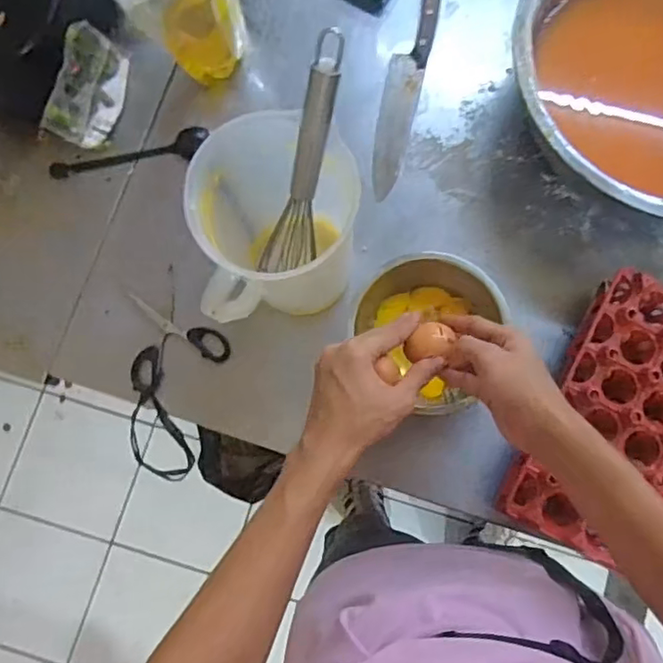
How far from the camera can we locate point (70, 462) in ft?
5.34

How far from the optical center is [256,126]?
556mm

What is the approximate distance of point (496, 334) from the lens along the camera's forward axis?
51.3 cm

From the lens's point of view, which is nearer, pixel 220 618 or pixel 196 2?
pixel 220 618

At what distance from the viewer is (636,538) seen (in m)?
0.40

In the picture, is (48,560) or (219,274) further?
(48,560)

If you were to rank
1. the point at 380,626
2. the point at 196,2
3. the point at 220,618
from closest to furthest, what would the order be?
1. the point at 220,618
2. the point at 380,626
3. the point at 196,2

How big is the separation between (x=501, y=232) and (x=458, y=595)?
1.451ft

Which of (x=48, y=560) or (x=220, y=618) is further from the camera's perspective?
(x=48, y=560)

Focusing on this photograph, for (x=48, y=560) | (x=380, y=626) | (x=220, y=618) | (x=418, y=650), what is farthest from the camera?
(x=48, y=560)

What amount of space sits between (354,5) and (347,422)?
0.57 metres

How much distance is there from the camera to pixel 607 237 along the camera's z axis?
0.71 meters

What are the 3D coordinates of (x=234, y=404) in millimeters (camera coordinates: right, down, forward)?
(-111, 87, 710)

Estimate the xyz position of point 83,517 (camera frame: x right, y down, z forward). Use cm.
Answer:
(-64.6, 49.3, 160.6)

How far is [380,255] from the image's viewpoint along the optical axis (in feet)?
2.38

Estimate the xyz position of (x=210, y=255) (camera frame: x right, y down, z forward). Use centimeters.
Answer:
(-10.0, -6.4, 51.8)

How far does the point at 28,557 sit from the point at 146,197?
1.27 m

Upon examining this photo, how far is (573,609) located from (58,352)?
61.2 cm

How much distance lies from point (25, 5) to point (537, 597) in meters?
0.79

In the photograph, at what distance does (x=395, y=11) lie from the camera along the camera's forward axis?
0.77 meters

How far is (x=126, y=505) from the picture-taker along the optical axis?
1.62 metres

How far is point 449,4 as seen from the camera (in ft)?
2.51

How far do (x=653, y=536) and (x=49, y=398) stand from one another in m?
1.58
